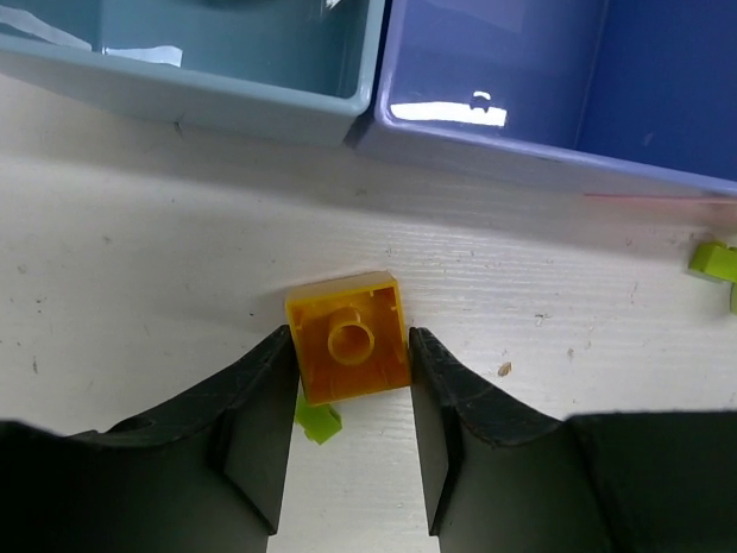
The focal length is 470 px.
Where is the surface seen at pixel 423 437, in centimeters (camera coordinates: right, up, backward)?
(1.2, -3.6, -10.2)

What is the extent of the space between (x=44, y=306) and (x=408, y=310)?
0.114 meters

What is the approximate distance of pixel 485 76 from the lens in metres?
0.140

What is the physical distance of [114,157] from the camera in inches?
5.38

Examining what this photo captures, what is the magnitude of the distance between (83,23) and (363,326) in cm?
10.5

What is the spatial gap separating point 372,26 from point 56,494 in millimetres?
69

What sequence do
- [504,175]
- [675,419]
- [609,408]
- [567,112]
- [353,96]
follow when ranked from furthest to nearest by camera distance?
[609,408] → [567,112] → [504,175] → [353,96] → [675,419]

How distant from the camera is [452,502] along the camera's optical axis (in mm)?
68

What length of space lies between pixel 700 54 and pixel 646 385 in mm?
115

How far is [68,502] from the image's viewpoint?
4.1cm

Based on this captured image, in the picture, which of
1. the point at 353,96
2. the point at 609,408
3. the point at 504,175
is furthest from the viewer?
the point at 609,408

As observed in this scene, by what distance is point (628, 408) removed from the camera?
17.0 cm

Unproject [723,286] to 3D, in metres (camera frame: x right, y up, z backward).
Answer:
(0.127, -0.003, -0.165)

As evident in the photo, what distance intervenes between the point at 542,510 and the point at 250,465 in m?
0.060

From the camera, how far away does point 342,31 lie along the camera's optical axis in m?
0.133

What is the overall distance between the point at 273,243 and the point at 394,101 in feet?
0.184

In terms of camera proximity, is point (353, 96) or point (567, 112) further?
point (567, 112)

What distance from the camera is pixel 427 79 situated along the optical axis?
13.9cm

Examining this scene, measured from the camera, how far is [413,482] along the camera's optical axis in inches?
6.53

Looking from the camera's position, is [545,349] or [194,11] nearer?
[194,11]

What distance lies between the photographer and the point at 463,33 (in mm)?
138

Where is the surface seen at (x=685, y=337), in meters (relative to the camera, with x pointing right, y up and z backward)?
(0.115, -0.022, -0.167)

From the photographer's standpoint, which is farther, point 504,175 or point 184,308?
point 184,308
